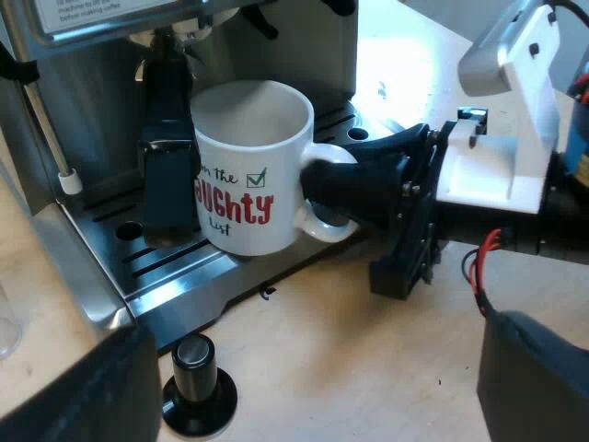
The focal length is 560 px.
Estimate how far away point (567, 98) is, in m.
0.67
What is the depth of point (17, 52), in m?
0.23
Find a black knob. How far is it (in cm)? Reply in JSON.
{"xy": [201, 391], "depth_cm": 33.6}
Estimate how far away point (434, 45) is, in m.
0.74
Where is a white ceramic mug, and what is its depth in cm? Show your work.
Pixel: (252, 124)
Opposite edges: (271, 81), (278, 249)
Size in the image = √((278 − 271)² + (249 − 81)²) = 168 px
Physical size ≈ 11.3 cm
Distance from the camera = focal length × physical size ÷ size in the image = 560 × 11.3 ÷ 168 = 37.7 cm
